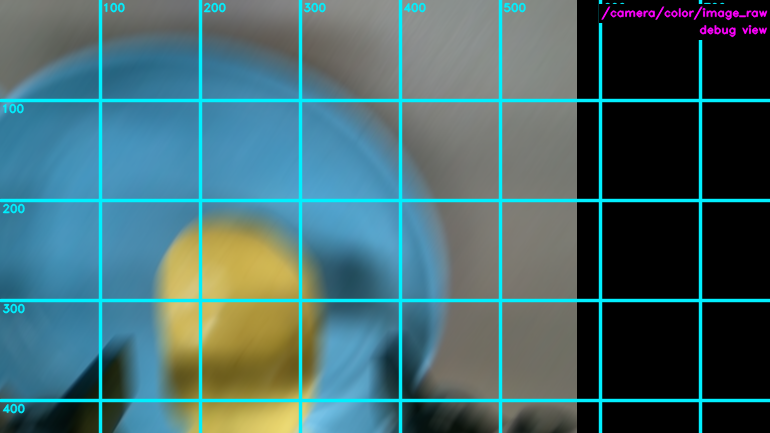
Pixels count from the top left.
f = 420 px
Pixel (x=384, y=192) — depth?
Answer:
Looks like 16.2 centimeters.
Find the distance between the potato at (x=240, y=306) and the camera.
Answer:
The depth is 14.4 centimeters.
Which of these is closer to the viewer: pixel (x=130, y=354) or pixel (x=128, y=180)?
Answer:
I'd say pixel (x=128, y=180).
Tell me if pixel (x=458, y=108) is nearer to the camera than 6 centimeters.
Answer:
no
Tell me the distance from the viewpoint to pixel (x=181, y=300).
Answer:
I'd say 14.6 centimeters.
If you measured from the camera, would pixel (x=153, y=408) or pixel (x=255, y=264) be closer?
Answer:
Going with pixel (x=255, y=264).
